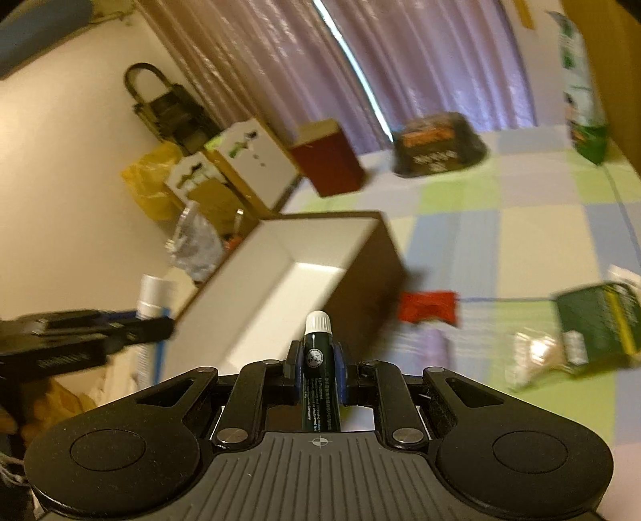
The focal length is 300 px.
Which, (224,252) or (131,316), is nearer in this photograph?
(131,316)

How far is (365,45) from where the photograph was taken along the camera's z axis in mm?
1139

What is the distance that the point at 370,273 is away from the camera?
33.6 cm

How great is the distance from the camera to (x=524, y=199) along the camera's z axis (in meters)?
0.385

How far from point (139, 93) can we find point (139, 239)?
988mm

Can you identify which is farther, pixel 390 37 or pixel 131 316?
pixel 390 37

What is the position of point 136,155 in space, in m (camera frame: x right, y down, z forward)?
(-1.101, -0.724, 1.446)

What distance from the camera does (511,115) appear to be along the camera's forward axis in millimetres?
1090

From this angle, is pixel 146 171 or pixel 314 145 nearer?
pixel 314 145

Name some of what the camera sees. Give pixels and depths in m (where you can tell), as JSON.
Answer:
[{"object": "box", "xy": [385, 256], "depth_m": 0.355}, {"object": "clear bag", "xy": [537, 353]}, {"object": "thin dark green tube", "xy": [319, 361], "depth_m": 0.124}]

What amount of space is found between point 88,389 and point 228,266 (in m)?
1.505

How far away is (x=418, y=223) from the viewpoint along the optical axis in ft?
1.552

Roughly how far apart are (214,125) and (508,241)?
2.111 meters

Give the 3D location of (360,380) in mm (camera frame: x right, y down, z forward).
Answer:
(13, 34, 95)

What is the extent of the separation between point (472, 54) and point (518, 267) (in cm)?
126.9

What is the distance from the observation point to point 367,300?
1.111 ft

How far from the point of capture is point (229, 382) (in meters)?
0.088

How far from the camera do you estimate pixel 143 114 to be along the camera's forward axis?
1.439m
